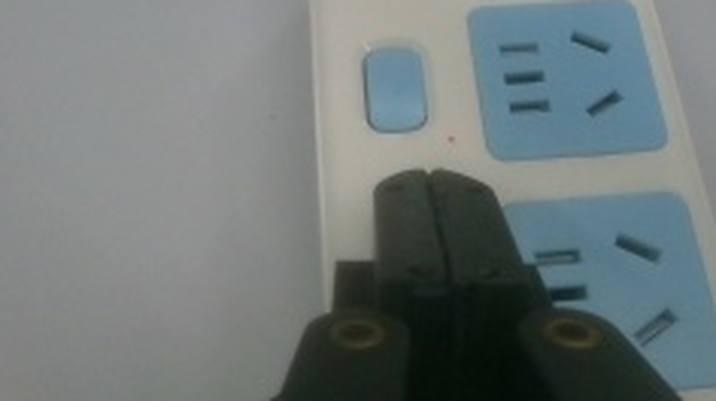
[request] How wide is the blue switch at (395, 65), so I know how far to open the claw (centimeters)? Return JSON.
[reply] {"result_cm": 1.2}
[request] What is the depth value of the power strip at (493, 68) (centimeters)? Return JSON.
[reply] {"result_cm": 12.9}
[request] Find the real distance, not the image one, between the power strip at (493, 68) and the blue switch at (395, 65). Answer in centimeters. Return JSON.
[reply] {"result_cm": 1.9}
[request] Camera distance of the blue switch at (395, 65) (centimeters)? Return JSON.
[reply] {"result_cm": 13.0}
